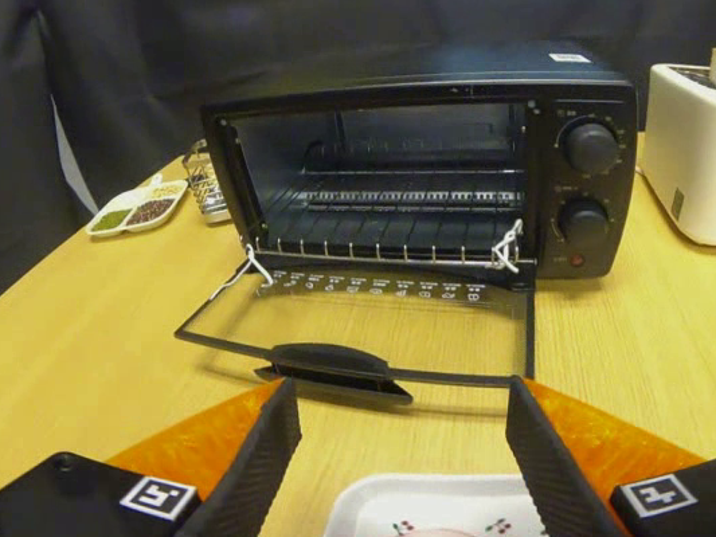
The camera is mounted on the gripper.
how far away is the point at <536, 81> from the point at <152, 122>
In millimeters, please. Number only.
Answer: 823
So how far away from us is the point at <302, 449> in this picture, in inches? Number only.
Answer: 10.4
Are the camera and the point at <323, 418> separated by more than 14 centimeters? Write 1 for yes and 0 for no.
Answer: 1
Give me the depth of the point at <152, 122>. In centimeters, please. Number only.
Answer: 80.9
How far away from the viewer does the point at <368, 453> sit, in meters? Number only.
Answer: 0.252
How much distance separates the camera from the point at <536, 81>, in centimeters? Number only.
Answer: 23.4
